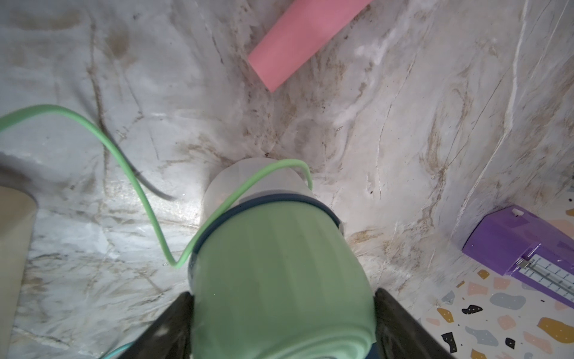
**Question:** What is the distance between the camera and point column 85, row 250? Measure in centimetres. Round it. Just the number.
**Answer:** 14

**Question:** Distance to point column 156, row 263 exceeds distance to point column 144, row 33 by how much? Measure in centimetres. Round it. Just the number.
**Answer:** 7

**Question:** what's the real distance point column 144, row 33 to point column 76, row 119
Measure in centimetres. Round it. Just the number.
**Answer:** 6

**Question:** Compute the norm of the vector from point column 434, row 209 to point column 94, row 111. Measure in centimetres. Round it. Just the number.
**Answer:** 36

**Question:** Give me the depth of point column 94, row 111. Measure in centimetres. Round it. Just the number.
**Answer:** 11

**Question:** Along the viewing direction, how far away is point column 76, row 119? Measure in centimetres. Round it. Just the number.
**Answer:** 11

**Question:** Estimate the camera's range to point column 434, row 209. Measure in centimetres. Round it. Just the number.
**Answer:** 28

